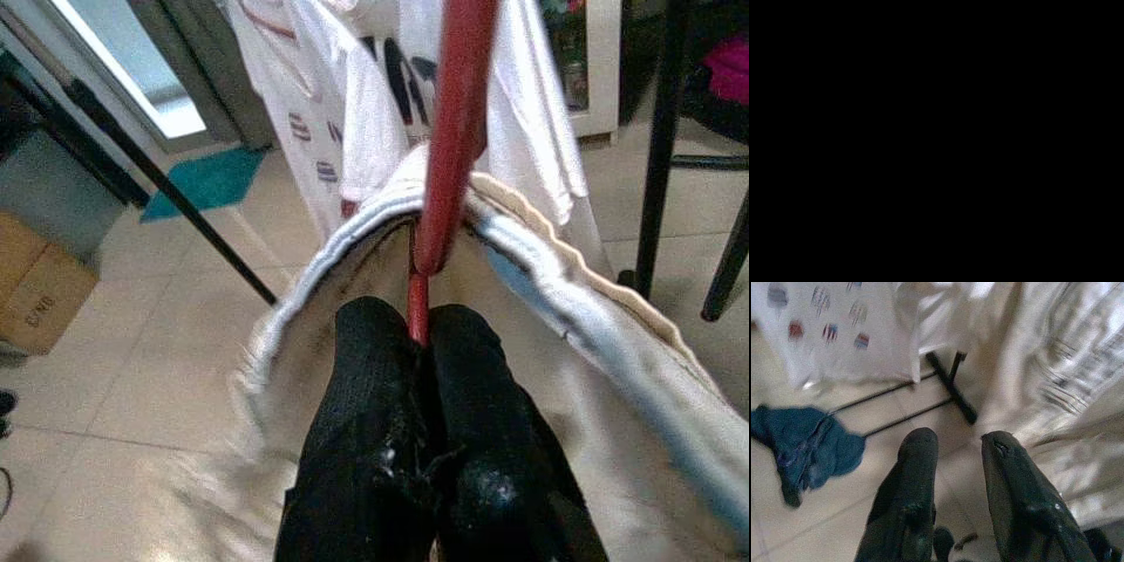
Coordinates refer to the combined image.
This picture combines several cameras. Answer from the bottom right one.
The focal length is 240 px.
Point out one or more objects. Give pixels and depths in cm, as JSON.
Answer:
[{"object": "navy cloth", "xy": [803, 447], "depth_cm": 77.6}]

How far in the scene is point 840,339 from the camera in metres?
0.562

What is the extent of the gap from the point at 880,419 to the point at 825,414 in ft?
0.640

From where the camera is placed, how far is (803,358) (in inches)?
25.65

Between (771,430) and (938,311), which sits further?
(771,430)

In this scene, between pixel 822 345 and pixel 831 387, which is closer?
pixel 822 345

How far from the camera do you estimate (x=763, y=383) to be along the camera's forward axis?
0.891 metres

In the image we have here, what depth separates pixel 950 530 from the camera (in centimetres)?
77.3

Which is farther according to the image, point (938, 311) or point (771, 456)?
point (771, 456)

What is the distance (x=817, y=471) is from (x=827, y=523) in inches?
6.47

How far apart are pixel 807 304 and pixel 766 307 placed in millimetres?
108

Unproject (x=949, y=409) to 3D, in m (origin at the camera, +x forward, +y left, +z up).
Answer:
(0.940, -0.037, 0.050)

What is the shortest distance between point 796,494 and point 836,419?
0.895ft

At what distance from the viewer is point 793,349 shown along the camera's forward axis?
2.031 ft

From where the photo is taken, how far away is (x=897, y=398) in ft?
3.045

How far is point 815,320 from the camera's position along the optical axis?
51.8cm

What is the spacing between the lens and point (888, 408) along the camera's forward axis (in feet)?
2.978

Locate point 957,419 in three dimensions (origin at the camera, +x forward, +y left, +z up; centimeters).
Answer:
(92.6, -6.8, 0.8)
